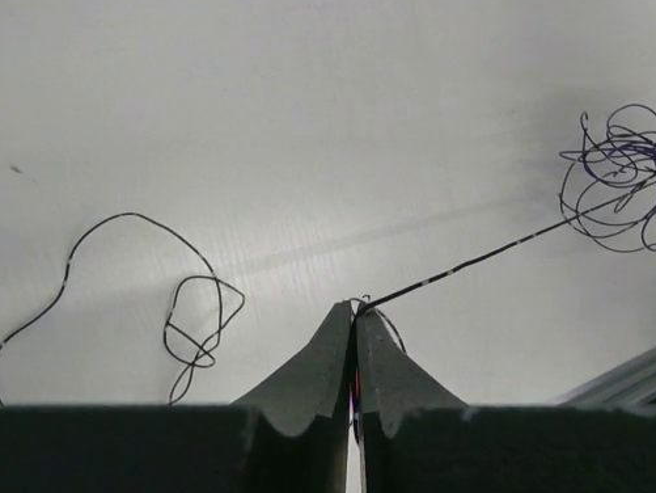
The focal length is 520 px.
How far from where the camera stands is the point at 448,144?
0.421m

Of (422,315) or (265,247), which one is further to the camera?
(422,315)

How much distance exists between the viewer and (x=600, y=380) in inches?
18.58

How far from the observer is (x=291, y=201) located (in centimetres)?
36.7

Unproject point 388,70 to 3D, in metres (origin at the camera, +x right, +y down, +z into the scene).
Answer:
(0.046, -0.139, 0.406)

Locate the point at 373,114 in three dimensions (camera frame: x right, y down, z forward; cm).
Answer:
(3.3, -10.1, 39.7)

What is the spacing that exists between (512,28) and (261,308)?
0.343 meters

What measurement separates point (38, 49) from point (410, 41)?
26.6 cm

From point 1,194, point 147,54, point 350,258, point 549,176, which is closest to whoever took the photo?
point 1,194

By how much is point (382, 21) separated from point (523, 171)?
0.176 metres

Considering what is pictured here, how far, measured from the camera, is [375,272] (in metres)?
0.387

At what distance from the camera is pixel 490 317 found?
0.424 meters

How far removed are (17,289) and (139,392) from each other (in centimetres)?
9.3

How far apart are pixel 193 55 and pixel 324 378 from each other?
0.316 meters

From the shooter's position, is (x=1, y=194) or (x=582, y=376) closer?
(x=1, y=194)

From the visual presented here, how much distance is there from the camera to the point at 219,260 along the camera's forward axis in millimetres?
345

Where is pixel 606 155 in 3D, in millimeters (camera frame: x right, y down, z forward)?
(268, -88, 482)

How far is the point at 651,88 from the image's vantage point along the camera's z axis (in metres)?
0.530

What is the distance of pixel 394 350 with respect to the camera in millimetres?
102

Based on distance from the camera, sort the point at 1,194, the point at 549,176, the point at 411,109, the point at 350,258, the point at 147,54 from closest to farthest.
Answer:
the point at 1,194 → the point at 147,54 → the point at 350,258 → the point at 411,109 → the point at 549,176

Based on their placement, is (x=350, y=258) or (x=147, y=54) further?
(x=350, y=258)

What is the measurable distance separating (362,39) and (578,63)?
9.33 inches

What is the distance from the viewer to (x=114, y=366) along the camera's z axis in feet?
1.038
